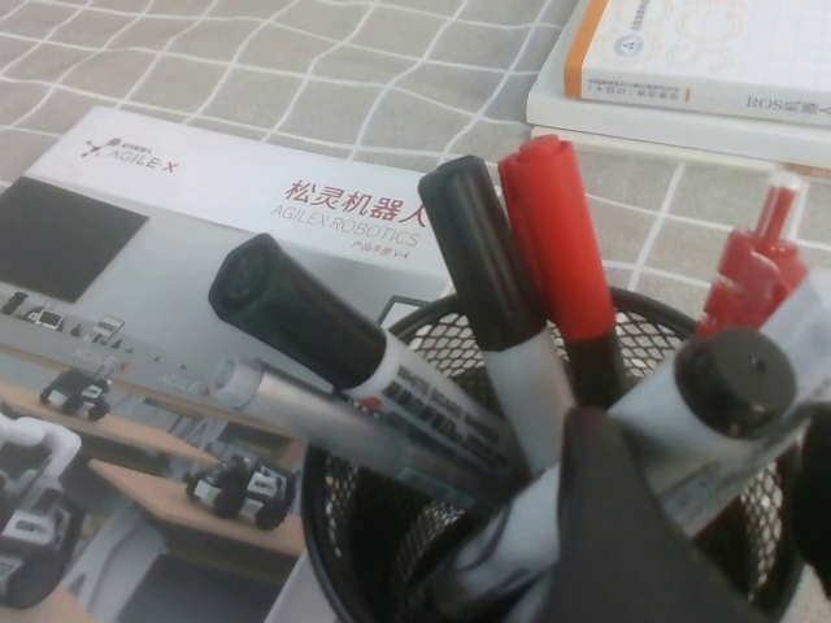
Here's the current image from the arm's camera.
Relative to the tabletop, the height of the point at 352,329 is 10.7 centimeters.
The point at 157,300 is 0.0 centimeters above the tabletop.
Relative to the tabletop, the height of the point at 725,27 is 4.3 centimeters.
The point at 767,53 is 4.2 centimeters above the tabletop.
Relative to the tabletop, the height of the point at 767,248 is 11.6 centimeters.
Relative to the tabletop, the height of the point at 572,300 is 9.6 centimeters.
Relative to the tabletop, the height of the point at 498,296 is 9.9 centimeters.
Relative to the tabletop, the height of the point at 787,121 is 2.5 centimeters.
